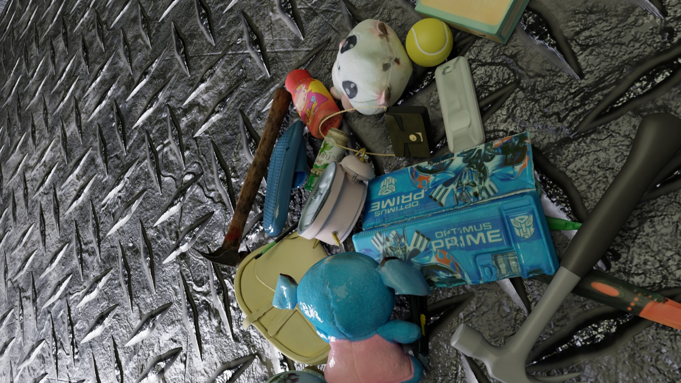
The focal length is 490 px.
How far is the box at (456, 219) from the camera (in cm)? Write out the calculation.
Opposite edges: (353, 245), (540, 202)
Physical span ≈ 23.6 cm
Apparent span = sqrt((540 - 353)^2 + (245 - 202)^2) = 192 px
Distance = focal length * physical span / apparent span = 490 * 23.6 / 192 = 60.2 cm
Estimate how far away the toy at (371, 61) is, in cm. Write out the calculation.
Opposite edges: (371, 19), (371, 115)
Physical span ≈ 14.6 cm
Apparent span = 115 - 19 = 96 px
Distance = focal length * physical span / apparent span = 490 * 14.6 / 96 = 74.5 cm
